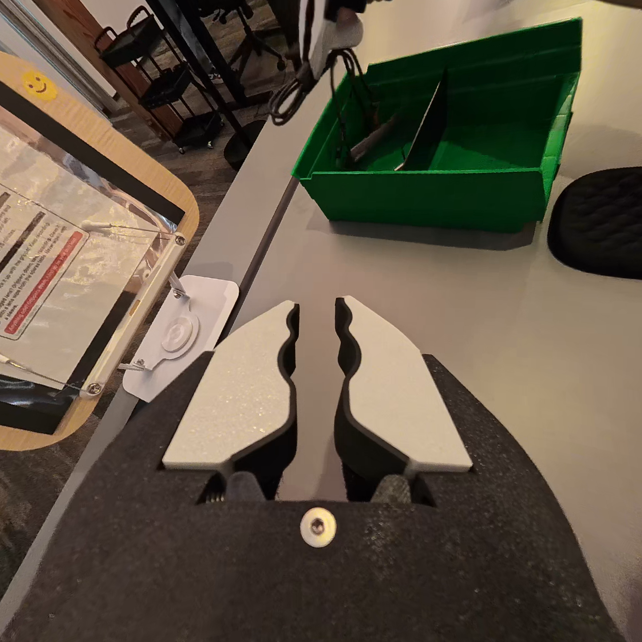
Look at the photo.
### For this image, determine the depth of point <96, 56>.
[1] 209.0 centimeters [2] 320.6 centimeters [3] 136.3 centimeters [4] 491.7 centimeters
1

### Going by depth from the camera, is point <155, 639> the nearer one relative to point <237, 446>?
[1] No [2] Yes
2

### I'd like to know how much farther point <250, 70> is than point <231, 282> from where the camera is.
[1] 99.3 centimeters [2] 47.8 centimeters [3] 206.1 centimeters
3

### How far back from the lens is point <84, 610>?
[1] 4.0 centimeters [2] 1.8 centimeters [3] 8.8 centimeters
1

